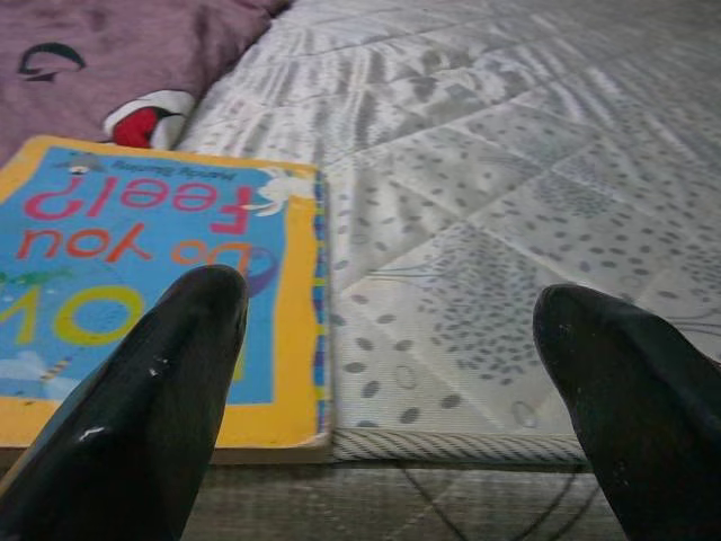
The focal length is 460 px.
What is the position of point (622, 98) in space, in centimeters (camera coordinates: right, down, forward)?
(25.7, -17.1, 45.4)

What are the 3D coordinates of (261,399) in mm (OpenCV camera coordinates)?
(-36, 45, 161)

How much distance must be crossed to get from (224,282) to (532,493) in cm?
13.7

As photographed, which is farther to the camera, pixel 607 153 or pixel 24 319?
pixel 607 153

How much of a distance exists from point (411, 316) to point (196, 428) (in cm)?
14.6

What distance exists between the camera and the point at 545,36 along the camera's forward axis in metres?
0.61

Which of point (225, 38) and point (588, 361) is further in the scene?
point (225, 38)

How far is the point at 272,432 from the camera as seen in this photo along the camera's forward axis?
0.15m

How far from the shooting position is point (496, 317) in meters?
0.21

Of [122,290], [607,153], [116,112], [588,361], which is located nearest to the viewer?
[588,361]

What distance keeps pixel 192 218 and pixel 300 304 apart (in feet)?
0.26

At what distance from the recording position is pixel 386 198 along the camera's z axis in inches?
11.19

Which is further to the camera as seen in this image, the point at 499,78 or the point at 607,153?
the point at 499,78

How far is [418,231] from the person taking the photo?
26.1 centimetres

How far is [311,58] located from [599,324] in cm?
46.7

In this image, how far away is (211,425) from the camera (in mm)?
82

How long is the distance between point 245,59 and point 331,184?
243mm

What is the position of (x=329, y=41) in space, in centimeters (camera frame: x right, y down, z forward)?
(-4.0, -26.1, 52.1)

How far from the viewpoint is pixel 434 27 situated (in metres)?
0.60

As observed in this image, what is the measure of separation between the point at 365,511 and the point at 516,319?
0.354 ft

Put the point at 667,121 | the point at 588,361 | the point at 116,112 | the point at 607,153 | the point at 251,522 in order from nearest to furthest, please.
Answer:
1. the point at 588,361
2. the point at 251,522
3. the point at 116,112
4. the point at 607,153
5. the point at 667,121

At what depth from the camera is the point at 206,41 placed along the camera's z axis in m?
0.40

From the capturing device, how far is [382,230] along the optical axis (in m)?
0.26
